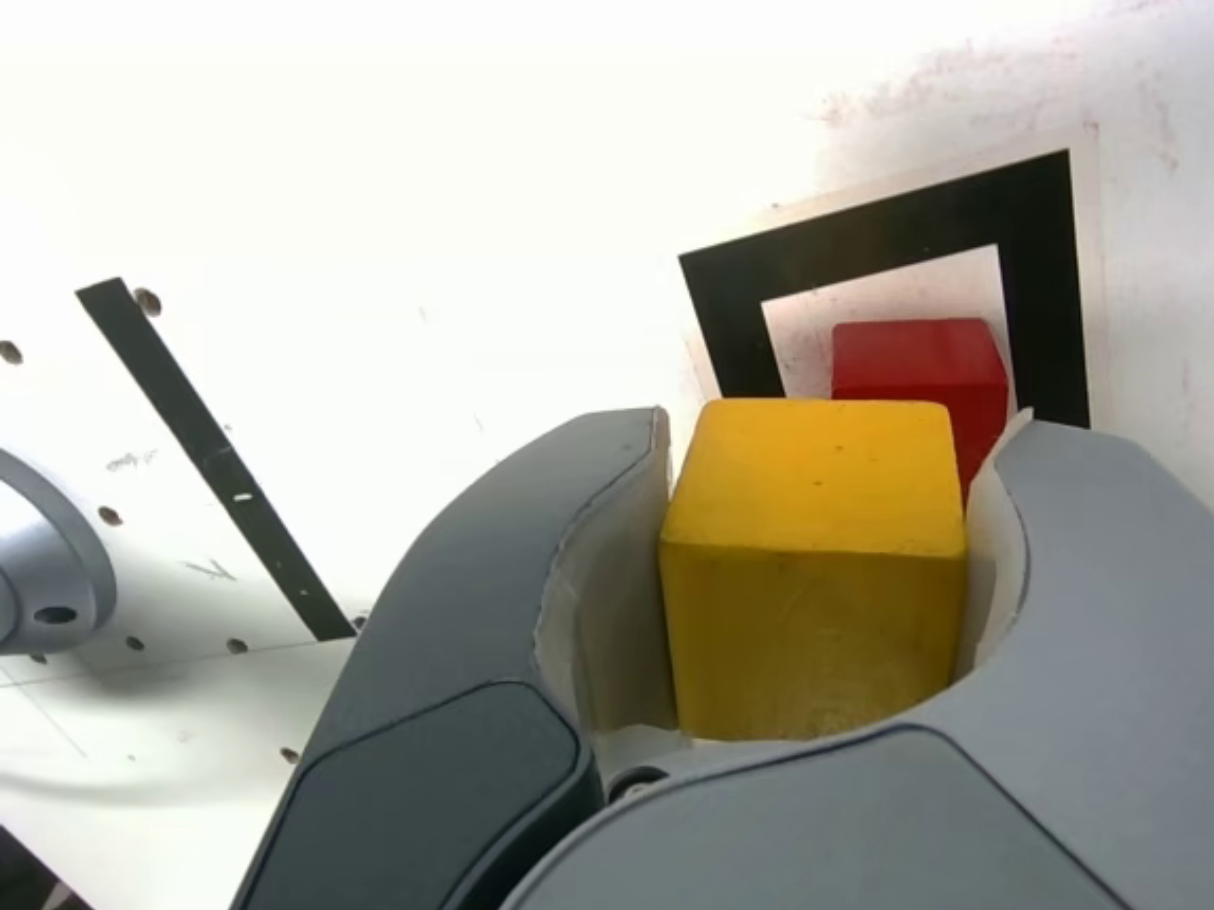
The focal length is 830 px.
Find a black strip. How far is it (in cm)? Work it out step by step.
Location: (214, 458)
Edges: (98, 284), (342, 638)
Size in the image = sqrt((342 - 98)^2 + (638 - 284)^2) = 430 px
Physical size: about 14.9 cm
Distance = focal length * physical size / size in the image = 830 * 14.9 / 430 = 28.8 cm
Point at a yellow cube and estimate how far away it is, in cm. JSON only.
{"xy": [815, 568], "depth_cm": 10.6}
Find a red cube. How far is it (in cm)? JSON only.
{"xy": [914, 371], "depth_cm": 19.4}
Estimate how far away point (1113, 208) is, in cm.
19.7
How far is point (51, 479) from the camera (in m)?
0.306
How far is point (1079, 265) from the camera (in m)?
0.205
